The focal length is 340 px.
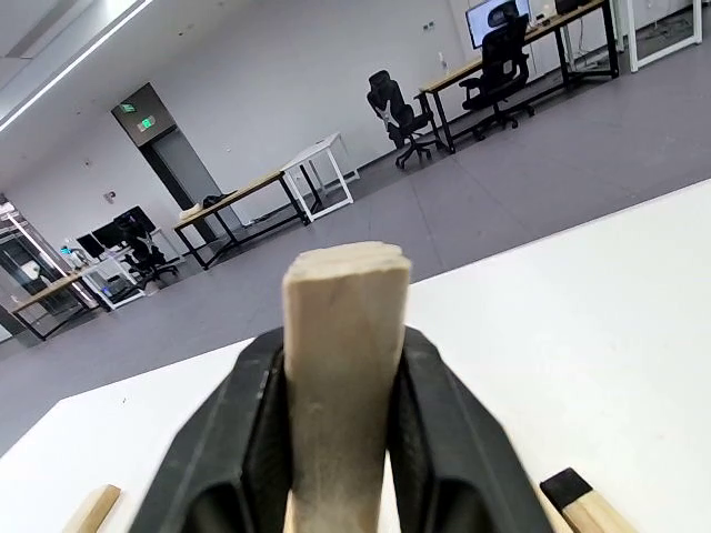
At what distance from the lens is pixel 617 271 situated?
13.99 inches

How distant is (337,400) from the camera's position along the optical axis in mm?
69

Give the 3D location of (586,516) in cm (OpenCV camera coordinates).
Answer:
(13.5, 13.0, 19.2)

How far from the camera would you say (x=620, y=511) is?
202 mm

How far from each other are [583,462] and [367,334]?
255 mm

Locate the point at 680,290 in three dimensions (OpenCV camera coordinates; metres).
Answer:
(0.298, -0.002, 0.303)

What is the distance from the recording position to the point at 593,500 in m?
0.199

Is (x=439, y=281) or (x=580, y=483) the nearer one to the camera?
(x=580, y=483)

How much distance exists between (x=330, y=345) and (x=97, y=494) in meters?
0.499

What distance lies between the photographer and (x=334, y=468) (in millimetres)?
74

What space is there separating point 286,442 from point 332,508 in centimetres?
2.1

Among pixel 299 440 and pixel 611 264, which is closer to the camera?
pixel 299 440

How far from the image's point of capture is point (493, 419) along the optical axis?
59mm

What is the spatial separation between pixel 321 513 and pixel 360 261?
0.059 m

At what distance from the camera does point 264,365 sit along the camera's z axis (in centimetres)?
6.8

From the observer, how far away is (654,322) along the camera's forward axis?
29.3 centimetres

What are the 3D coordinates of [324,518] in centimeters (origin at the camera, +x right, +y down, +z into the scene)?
(-0.6, 5.3, 7.9)

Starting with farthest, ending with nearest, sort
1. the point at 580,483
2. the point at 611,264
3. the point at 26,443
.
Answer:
the point at 26,443 > the point at 611,264 > the point at 580,483

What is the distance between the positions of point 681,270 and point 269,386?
416 millimetres

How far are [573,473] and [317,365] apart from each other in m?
0.239

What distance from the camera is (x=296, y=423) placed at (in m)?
0.070

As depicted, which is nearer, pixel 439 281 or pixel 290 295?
pixel 290 295

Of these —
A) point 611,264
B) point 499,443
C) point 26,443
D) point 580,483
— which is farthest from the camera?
point 26,443
